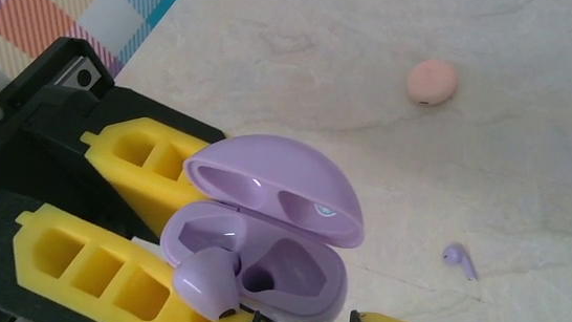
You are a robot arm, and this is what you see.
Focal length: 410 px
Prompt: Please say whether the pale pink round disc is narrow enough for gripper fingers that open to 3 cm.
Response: No.

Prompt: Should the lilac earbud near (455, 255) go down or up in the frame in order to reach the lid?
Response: Up.

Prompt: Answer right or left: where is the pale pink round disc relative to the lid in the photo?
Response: Right.

